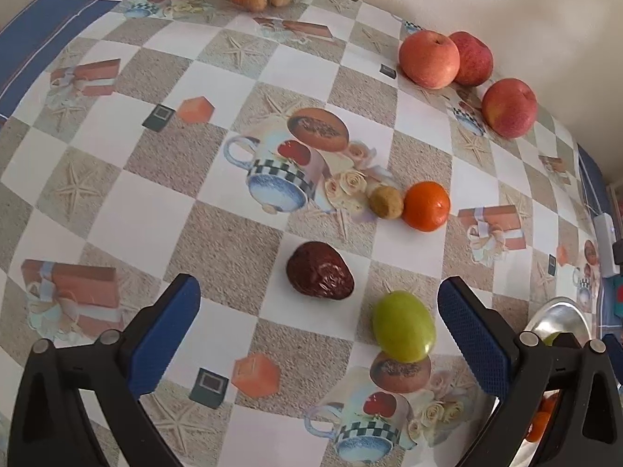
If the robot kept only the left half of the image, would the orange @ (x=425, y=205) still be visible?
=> no
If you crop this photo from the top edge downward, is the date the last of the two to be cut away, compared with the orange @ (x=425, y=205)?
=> yes
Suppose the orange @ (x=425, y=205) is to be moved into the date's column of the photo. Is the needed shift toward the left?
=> yes
